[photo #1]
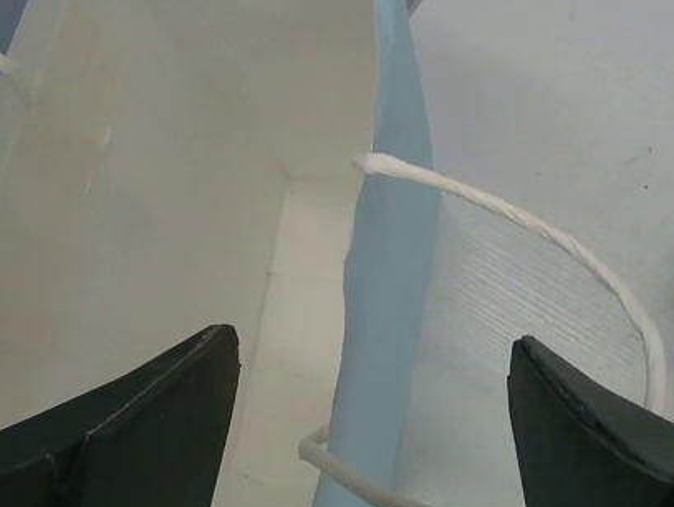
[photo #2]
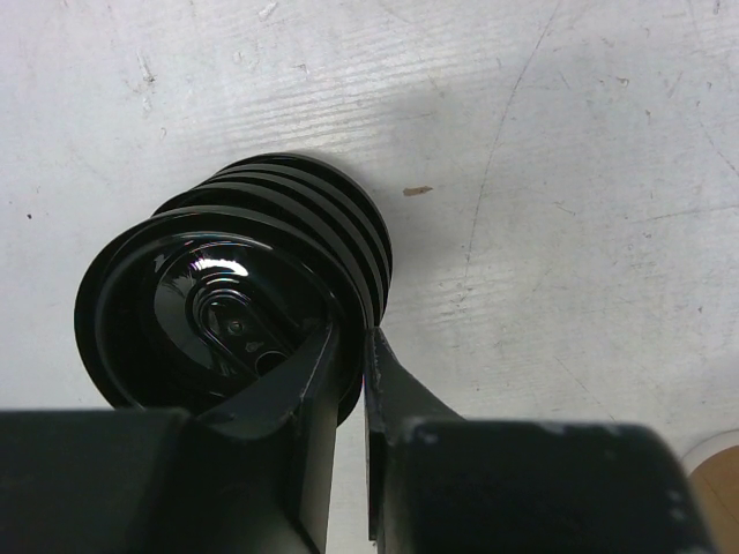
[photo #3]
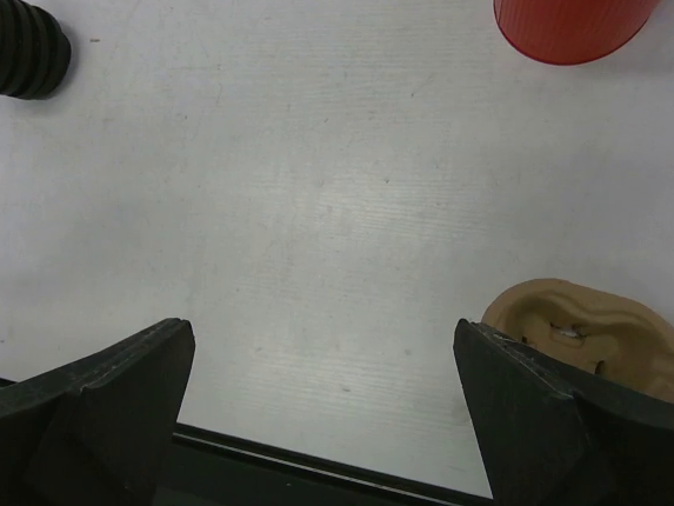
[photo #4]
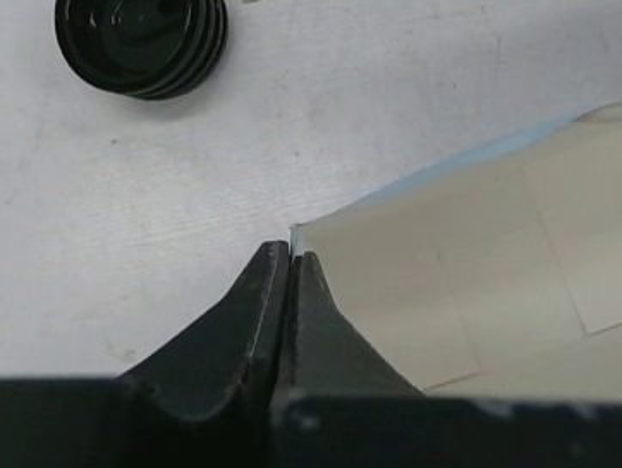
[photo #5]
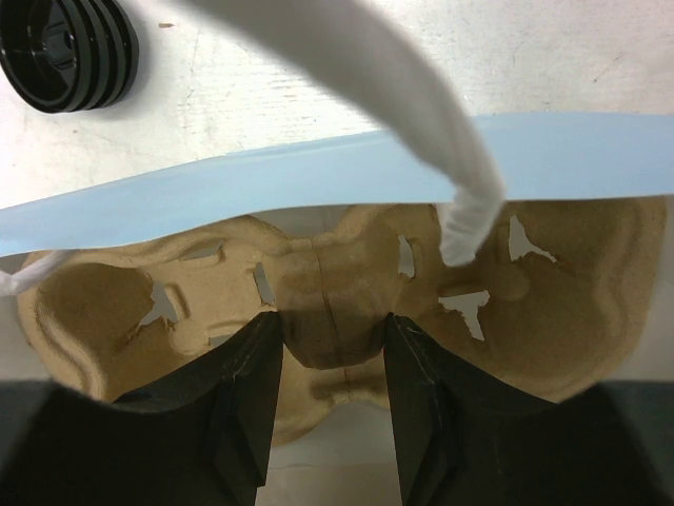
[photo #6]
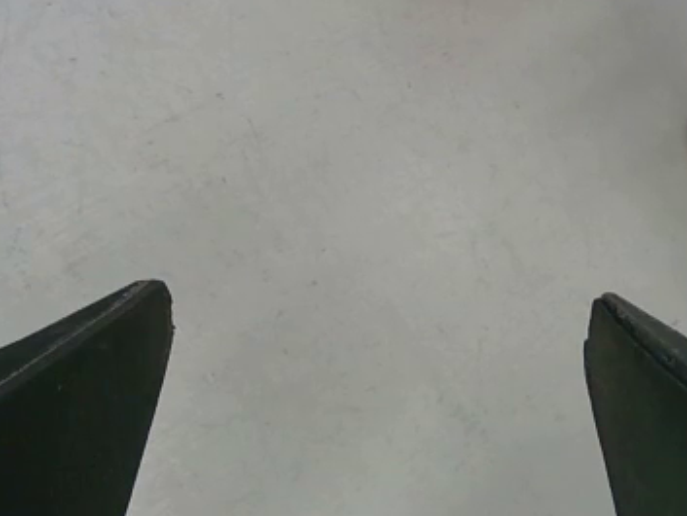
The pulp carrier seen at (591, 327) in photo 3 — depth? 10.8 inches.
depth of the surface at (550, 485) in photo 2 1.2 inches.
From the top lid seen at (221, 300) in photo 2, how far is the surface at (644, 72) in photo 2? 7.1 inches.
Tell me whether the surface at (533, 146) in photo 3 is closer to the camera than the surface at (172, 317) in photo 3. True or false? True.
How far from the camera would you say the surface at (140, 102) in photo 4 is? 16.4 inches.
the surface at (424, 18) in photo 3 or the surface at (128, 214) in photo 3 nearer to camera The surface at (424, 18) in photo 3.
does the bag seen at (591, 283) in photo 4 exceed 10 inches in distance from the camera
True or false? True.
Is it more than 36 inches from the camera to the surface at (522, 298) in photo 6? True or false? False.
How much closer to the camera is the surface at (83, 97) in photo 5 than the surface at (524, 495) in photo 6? 3.6 inches.
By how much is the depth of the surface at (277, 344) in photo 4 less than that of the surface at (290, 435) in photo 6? 10.9 inches.
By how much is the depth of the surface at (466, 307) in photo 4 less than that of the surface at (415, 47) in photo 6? 3.0 inches.
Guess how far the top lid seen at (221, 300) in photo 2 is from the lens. 5.9 inches.
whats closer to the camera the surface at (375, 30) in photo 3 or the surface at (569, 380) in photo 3 The surface at (569, 380) in photo 3.
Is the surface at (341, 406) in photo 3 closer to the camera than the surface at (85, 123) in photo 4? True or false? True.
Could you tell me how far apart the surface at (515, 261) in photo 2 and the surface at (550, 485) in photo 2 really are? 7.2 inches.
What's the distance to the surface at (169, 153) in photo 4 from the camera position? 16.3 inches.
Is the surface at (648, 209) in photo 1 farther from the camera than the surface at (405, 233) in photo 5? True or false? True.
